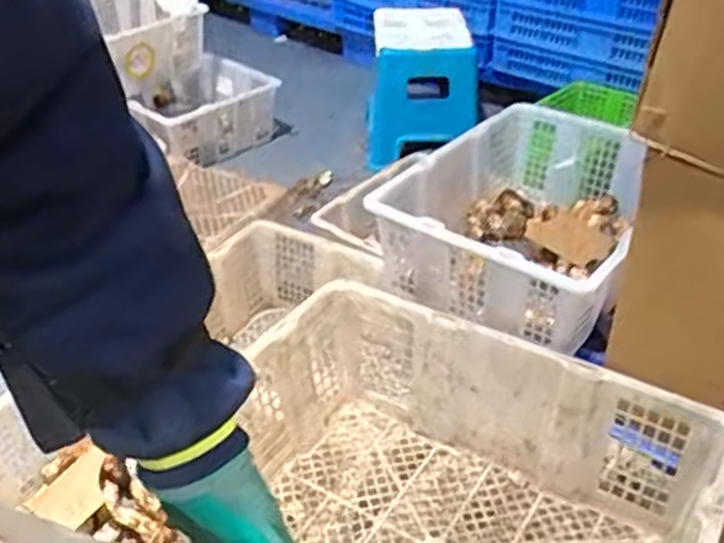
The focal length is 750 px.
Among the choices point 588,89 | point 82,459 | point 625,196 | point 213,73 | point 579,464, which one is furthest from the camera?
point 213,73

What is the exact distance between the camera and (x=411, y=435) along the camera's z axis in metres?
0.91

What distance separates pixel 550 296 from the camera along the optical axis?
3.047 ft

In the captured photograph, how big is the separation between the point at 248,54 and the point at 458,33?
36.21 inches

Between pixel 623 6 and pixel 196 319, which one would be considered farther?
pixel 623 6

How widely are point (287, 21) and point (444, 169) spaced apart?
1.23m

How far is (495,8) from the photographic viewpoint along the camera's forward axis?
1.71 m

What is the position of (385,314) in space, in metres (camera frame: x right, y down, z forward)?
(0.027, 0.049, 0.863)

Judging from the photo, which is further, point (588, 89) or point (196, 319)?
point (588, 89)

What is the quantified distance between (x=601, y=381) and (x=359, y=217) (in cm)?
63.3

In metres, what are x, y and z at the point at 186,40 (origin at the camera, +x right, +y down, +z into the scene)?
(-0.418, -0.552, 1.799)

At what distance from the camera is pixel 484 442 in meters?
0.87

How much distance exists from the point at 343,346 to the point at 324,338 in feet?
0.08

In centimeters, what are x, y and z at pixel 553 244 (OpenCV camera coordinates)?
(27.4, -3.8, 108.1)

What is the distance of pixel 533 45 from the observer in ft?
5.51

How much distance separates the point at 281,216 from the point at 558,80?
2.571 feet

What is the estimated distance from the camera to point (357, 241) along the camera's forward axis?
1.23 metres

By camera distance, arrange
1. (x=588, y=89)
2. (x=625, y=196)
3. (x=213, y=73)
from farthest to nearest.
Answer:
(x=213, y=73)
(x=588, y=89)
(x=625, y=196)

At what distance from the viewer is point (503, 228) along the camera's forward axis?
3.715 feet

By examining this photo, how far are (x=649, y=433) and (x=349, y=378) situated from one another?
35.4 centimetres

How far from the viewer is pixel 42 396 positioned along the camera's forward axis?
0.43m

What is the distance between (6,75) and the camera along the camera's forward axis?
28.4 cm

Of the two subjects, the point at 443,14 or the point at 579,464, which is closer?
the point at 579,464
